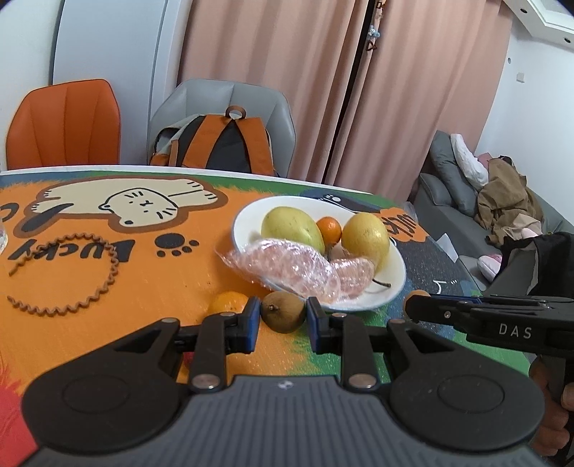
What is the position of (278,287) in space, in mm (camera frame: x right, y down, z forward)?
(-5, 41, 223)

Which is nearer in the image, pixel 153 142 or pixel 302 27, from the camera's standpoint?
pixel 153 142

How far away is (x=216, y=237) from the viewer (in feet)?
1.066

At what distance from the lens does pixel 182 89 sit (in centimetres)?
73.0

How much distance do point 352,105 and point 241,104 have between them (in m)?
0.940

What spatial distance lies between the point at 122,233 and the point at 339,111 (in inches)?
58.45

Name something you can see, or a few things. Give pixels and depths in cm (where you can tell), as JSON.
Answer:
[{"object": "green pear", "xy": [292, 225], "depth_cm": 27.0}, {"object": "yellow pear", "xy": [366, 237], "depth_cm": 29.2}, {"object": "mat", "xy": [90, 280], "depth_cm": 21.6}, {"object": "white bowl", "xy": [396, 284], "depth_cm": 26.9}, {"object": "small brown longan", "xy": [283, 311], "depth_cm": 13.4}, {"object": "brown bead cord", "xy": [65, 273]}]

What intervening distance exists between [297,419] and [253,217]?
10.99 inches

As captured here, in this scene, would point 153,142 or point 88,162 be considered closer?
point 153,142

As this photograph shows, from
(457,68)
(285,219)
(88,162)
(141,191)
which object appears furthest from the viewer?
(457,68)

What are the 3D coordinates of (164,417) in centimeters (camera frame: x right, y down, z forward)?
(-2.6, 3.8, 4.4)

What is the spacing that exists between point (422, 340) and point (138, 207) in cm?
37.3

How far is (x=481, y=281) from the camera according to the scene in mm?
930

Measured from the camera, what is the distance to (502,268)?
77.7 centimetres

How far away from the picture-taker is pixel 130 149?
90.6 cm

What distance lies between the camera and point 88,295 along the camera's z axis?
202mm

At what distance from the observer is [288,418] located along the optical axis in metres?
0.048

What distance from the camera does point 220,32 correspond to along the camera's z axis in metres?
1.086
